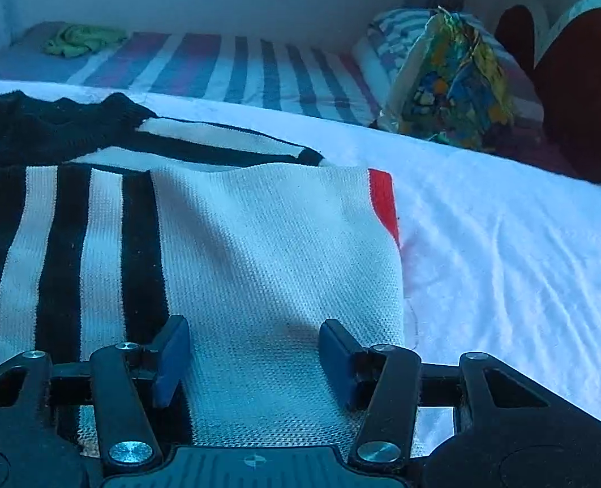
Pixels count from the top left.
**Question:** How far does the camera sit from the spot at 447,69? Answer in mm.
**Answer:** ~1110 mm

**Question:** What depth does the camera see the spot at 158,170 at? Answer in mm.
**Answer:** ~222 mm

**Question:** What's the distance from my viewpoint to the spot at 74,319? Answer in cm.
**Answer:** ~14.8 cm

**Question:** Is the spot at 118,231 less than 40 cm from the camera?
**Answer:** Yes

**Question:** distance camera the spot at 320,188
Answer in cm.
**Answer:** ~24.8 cm

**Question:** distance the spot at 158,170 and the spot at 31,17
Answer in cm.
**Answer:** ~168.0 cm

